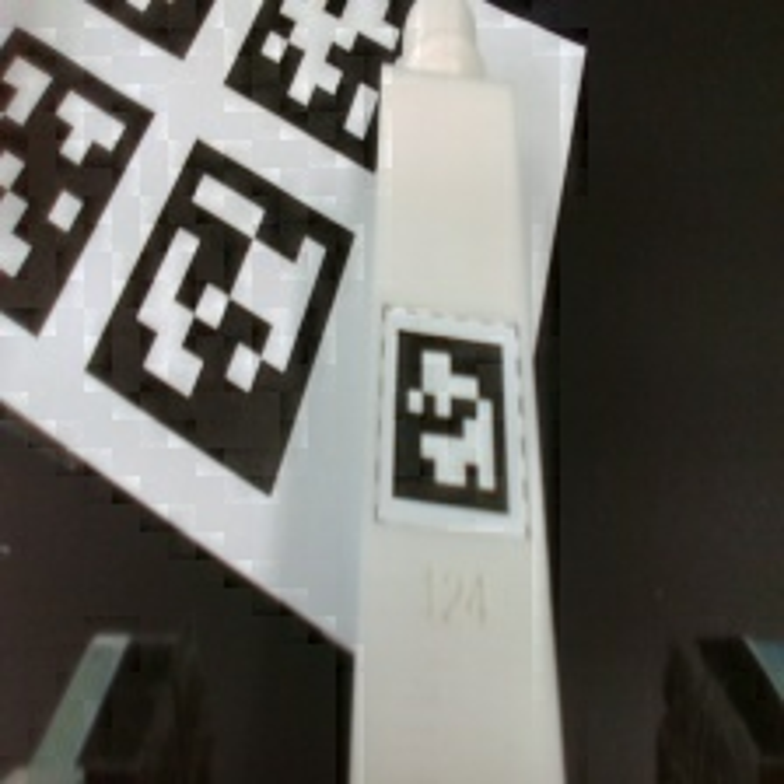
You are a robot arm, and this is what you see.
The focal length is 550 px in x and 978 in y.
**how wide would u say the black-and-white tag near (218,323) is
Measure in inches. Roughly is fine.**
Just about 2 inches.

